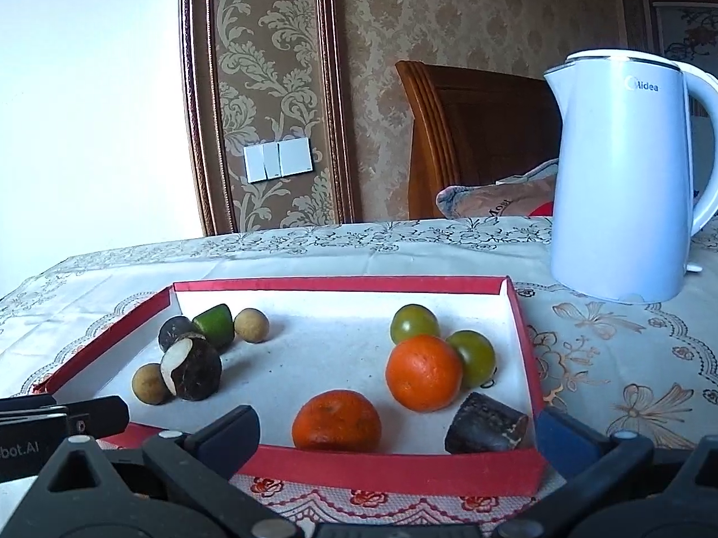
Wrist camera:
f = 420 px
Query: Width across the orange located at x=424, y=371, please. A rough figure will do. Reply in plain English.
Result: Approximately 4 centimeters.
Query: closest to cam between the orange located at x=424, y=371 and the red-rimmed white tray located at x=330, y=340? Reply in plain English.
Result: The orange, by the look of it.
